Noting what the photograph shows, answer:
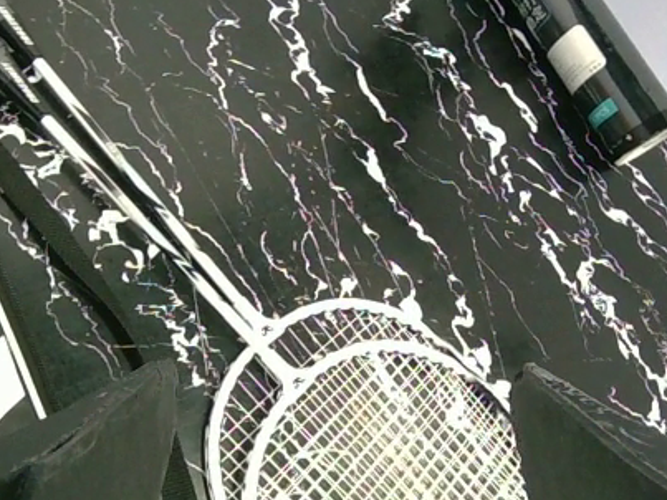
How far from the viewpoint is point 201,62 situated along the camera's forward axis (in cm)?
45.4

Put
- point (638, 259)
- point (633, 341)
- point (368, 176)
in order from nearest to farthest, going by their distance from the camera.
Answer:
1. point (368, 176)
2. point (633, 341)
3. point (638, 259)

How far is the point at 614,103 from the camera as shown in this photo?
21.43 inches

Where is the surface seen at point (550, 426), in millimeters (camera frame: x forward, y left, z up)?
(116, -40, -33)

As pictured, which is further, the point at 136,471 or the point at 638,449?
the point at 136,471

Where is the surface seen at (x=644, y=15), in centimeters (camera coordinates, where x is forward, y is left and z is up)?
(73.5, -35.2, 26.4)

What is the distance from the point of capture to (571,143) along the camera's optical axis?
1.900 feet

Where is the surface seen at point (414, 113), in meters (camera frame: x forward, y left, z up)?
(0.515, -0.064, 0.107)

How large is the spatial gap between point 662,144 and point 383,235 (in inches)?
14.04

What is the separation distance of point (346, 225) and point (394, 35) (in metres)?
0.192

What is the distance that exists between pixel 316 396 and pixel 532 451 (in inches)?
10.18

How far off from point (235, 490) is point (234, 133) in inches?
9.08

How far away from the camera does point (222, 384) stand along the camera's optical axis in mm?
357

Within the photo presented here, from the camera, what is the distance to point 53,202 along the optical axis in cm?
37.1

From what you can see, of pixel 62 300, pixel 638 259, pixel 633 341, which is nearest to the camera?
pixel 62 300

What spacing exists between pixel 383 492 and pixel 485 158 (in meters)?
0.283

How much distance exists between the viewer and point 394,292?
438mm

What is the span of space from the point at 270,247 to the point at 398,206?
0.352 ft

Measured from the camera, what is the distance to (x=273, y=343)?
384mm

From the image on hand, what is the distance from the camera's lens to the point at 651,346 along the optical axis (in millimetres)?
516

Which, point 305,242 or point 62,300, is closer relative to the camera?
point 62,300

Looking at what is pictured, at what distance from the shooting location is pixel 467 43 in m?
0.577
